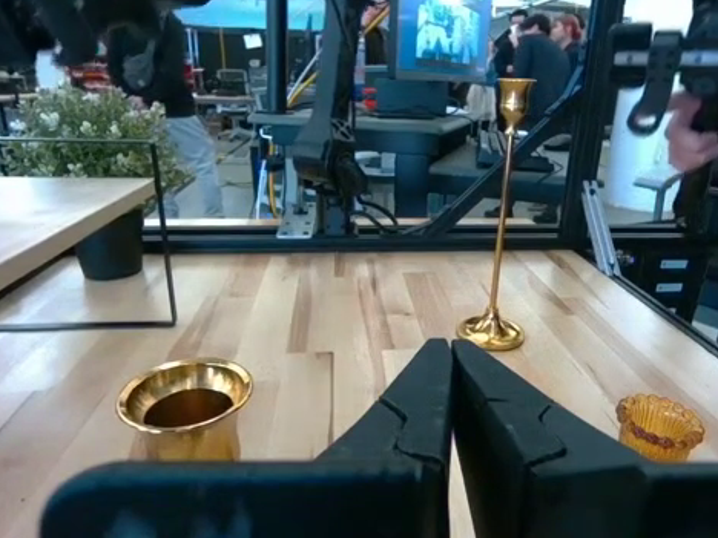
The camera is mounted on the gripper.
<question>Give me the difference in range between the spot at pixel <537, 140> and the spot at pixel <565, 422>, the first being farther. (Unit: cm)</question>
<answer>65.0cm more distance.</answer>
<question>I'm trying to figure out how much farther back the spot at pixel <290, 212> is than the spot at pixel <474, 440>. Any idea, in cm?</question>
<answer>About 66.9cm.</answer>
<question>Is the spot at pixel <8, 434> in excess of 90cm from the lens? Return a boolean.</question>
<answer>false</answer>
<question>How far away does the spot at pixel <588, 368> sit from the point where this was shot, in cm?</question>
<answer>Somewhere near 43.0cm.</answer>
